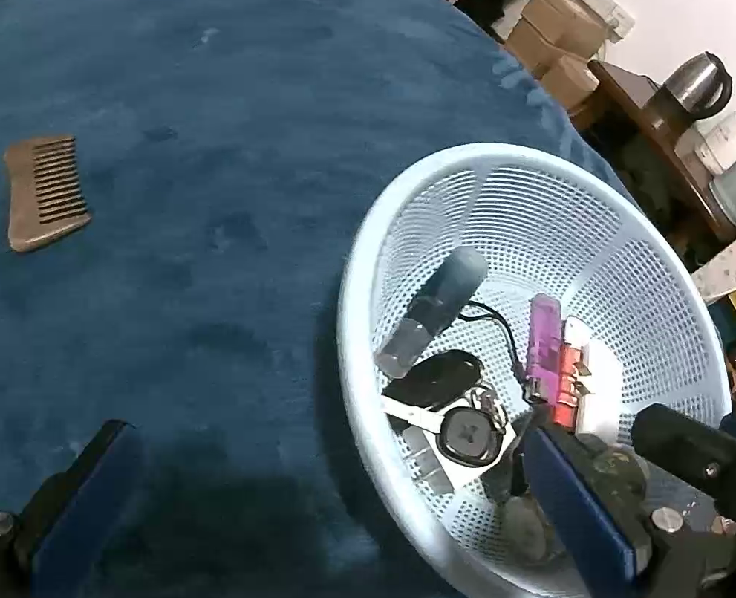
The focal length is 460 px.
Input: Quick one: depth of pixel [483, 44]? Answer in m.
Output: I'd estimate 0.512 m.
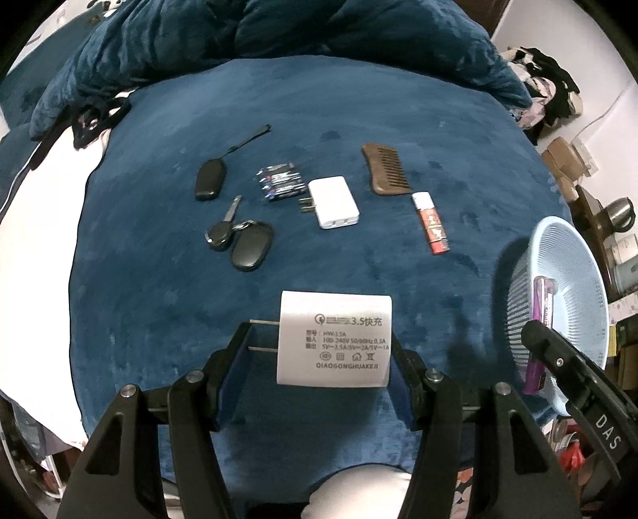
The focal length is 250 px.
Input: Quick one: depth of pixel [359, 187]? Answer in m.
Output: I'd estimate 0.288 m.
